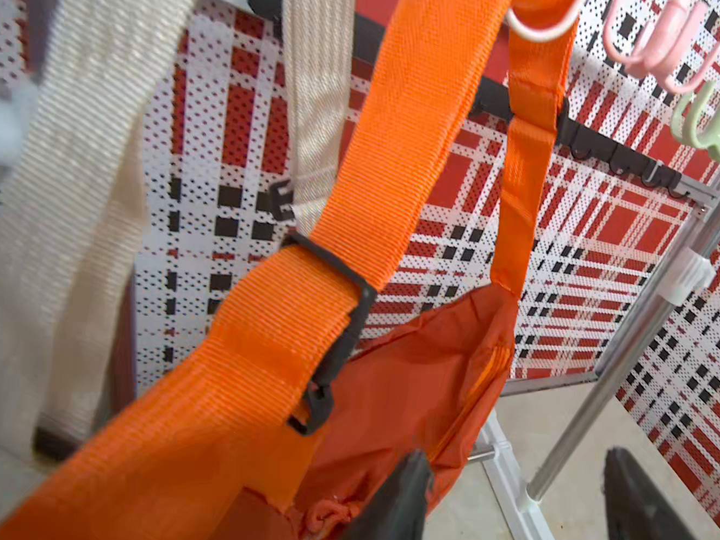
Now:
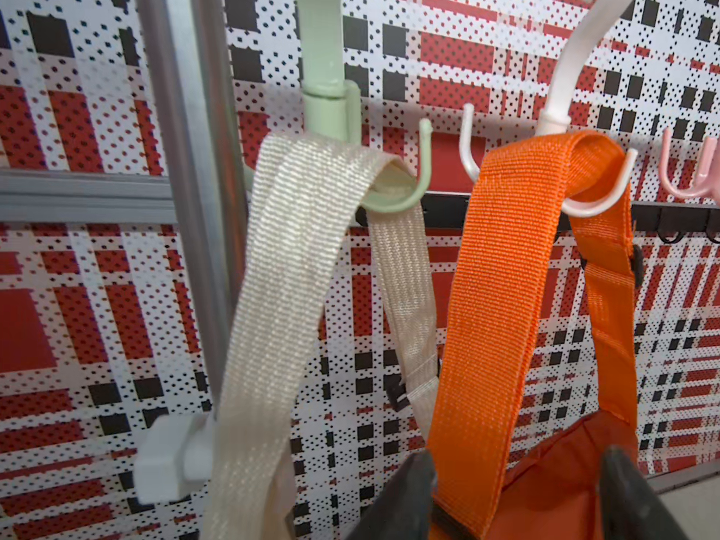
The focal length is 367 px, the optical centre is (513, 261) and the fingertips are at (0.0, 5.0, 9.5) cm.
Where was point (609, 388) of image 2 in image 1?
[504, 257]
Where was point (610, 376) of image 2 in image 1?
[508, 243]
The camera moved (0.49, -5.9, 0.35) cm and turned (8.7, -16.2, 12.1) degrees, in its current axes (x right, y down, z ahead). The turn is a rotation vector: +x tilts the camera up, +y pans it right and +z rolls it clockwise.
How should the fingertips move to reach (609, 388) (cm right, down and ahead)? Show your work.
In image 1: (504, 257)
Lens distortion: small, but non-square pixels can throw off triangulation
Estimated depth ≈ 28.8 cm
Right of the camera ≈ 7.5 cm
Down from the camera ≈ 9.3 cm
Offset = (right, down, depth) − fingertips = (7.5, 9.3, 28.8) − (0.0, 5.0, 9.5) = (7.5, 4.3, 19.3) cm
Between the fingers? no
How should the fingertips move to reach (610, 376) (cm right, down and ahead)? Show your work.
In image 1: (508, 243)
Lens distortion: small, but non-square pixels can throw off triangulation
Estimated depth ≈ 27.8 cm
Right of the camera ≈ 7.4 cm
Down from the camera ≈ 8.1 cm
Offset = (right, down, depth) − fingertips = (7.4, 8.1, 27.8) − (0.0, 5.0, 9.5) = (7.4, 3.1, 18.3) cm
Between the fingers? no
